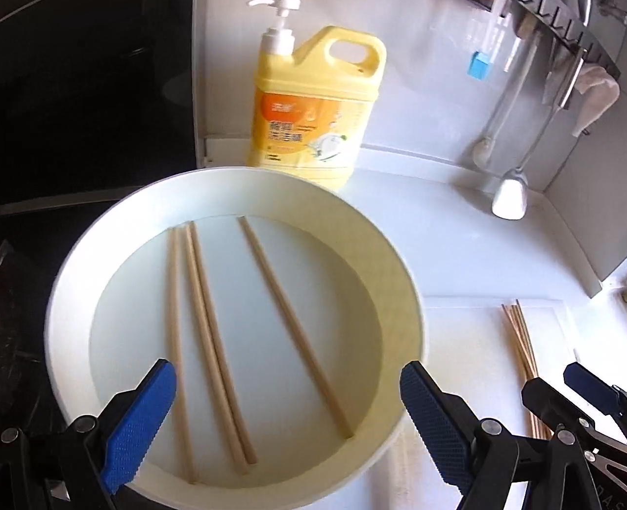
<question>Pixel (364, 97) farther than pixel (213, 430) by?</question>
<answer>about 4.7 inches</answer>
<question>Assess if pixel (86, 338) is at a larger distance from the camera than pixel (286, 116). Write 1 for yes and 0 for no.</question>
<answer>0</answer>
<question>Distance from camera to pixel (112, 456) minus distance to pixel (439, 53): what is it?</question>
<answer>about -11.1 inches</answer>
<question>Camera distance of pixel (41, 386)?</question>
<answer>about 5.6 inches</answer>
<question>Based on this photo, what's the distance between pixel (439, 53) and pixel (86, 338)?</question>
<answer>about 21.1 inches</answer>
